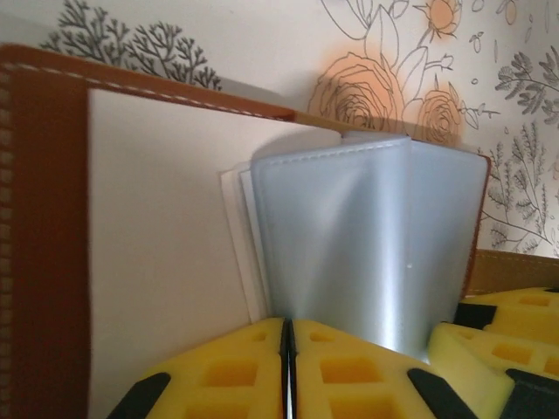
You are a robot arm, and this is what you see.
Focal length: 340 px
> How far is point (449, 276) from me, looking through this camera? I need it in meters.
Looks like 0.132 m.
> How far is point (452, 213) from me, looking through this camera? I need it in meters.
Looks like 0.125 m.
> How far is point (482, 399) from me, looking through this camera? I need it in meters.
Looks like 0.098 m.
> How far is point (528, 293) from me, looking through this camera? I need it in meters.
Looks like 0.137 m.
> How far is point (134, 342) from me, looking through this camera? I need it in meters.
Looks like 0.073 m.
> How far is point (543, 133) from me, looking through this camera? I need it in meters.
Looks like 0.177 m.
